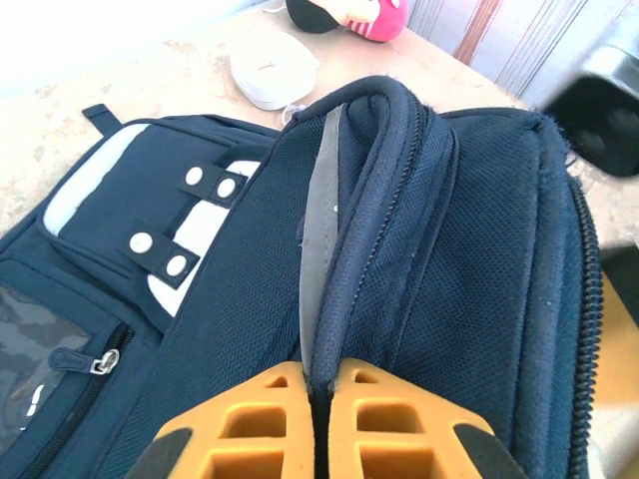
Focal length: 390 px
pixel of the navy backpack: (470, 249)
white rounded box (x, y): (271, 69)
